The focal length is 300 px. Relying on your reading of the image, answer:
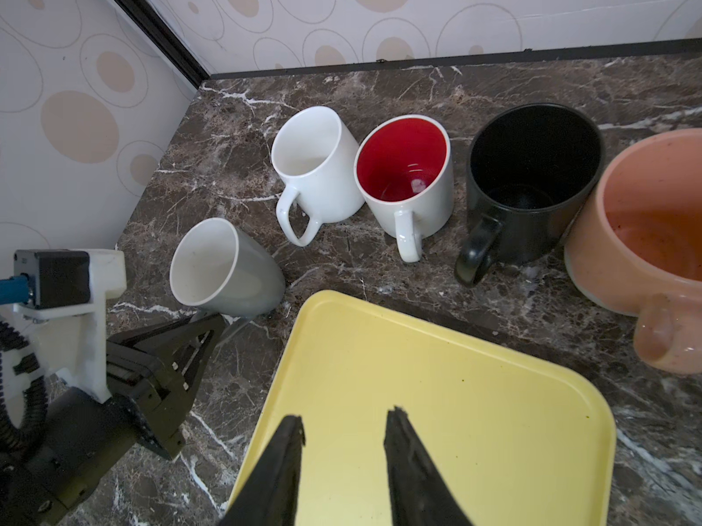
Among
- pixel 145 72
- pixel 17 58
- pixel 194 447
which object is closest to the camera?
pixel 194 447

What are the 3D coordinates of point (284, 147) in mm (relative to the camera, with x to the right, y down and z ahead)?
(-72, -115, 312)

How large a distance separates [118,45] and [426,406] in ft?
2.328

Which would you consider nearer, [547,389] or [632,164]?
[632,164]

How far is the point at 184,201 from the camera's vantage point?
475 millimetres

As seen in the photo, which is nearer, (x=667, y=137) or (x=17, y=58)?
(x=667, y=137)

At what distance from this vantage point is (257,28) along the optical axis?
0.474m

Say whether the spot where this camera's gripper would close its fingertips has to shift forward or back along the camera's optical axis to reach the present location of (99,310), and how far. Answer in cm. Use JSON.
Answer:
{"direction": "forward", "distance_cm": 8.8}

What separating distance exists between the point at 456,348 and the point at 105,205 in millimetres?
632

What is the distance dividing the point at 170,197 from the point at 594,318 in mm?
580

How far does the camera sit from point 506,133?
23.0cm

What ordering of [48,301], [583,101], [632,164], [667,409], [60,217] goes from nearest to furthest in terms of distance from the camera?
[48,301] → [632,164] → [667,409] → [583,101] → [60,217]

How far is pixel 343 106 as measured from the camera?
1.356 ft

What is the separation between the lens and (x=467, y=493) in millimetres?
230

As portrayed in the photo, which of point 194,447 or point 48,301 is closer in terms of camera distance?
point 48,301

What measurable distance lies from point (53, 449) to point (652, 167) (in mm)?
398

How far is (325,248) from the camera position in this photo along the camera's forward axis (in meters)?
0.350

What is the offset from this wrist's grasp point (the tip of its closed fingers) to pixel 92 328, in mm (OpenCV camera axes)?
(-159, -11, 86)

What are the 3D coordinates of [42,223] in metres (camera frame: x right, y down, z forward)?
(-0.498, -0.059, 0.462)

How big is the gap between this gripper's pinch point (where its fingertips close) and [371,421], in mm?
195

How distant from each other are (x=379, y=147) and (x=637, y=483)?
302 mm

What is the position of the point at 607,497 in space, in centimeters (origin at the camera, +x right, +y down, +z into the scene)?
(16.3, 14.0, 19.4)

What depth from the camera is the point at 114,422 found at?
0.624 ft

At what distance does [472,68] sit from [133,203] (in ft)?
2.056

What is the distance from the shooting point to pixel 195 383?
24.5 cm

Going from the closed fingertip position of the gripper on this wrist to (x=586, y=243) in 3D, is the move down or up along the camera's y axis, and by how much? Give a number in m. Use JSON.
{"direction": "up", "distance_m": 0.062}

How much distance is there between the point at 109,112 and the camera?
50.9 cm
